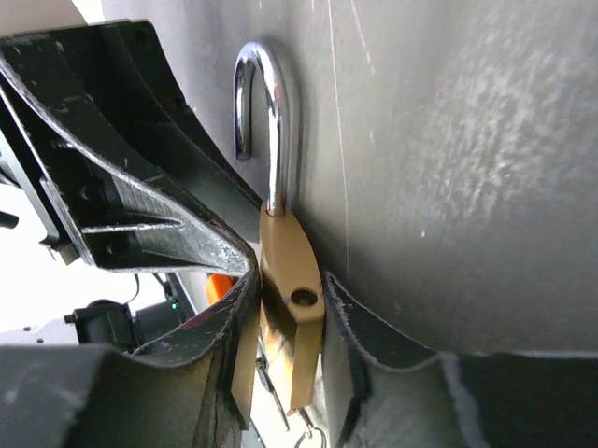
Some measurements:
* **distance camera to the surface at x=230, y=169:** 17 centimetres.
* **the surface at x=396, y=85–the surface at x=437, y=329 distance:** 7 centimetres.
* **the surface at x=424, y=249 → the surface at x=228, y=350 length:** 6 centimetres.
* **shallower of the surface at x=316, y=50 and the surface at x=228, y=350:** The surface at x=228, y=350.
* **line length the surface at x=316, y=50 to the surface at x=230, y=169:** 7 centimetres.
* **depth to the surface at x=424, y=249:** 10 centimetres.
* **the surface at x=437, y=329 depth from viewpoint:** 10 centimetres.
